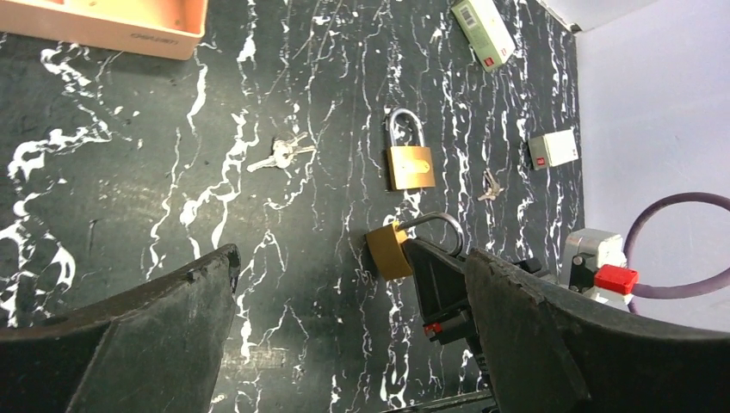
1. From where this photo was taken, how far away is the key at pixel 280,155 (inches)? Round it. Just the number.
14
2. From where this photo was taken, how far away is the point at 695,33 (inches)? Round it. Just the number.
27
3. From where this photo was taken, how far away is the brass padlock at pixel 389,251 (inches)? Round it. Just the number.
15
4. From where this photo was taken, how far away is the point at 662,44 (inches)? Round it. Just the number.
29
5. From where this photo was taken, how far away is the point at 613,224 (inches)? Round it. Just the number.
29
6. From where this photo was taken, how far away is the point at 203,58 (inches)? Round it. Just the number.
13
